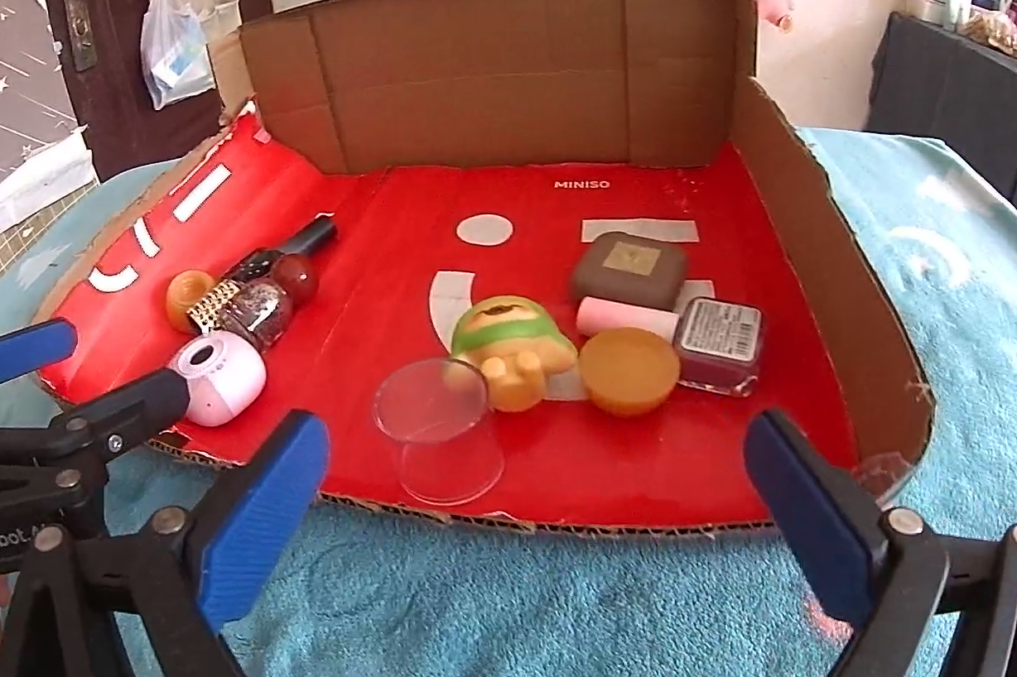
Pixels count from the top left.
the green-capped toy at x=508, y=338 width across: 4 centimeters
farther of the cardboard tray and the green-capped toy at x=508, y=338: the cardboard tray
